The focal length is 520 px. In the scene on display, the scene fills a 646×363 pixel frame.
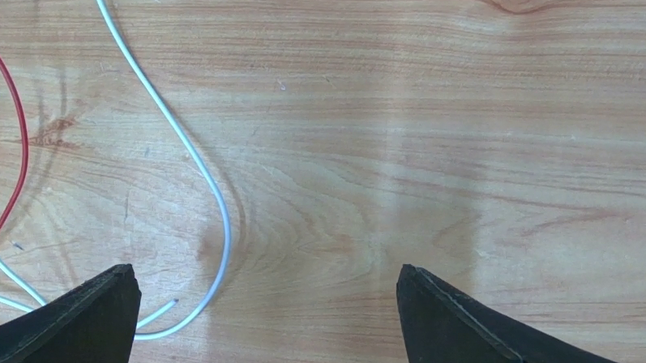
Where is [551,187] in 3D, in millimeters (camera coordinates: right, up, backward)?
(71, -2, -171)

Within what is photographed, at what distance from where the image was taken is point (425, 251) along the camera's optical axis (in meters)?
0.174

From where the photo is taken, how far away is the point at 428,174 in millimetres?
174

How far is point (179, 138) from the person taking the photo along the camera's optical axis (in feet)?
0.587

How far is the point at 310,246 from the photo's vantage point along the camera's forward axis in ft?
0.579

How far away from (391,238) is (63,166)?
0.392 ft

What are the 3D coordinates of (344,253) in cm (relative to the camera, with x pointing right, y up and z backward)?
(0.7, -2.4, -17.6)

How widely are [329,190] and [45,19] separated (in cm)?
11.8

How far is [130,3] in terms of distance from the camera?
0.588ft

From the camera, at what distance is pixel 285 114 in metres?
0.176

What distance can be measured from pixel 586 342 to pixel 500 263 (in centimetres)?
3.6

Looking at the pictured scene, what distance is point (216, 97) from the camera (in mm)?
178

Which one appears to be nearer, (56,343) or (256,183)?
(56,343)

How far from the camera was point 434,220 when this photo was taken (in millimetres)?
174

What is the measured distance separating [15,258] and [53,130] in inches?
1.99

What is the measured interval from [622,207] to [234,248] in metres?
0.124

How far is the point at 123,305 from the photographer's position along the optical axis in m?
0.130

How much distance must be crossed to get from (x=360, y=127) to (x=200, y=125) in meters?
0.054

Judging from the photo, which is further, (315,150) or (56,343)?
(315,150)

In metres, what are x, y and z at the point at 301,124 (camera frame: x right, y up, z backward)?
(-0.008, 0.019, -0.176)
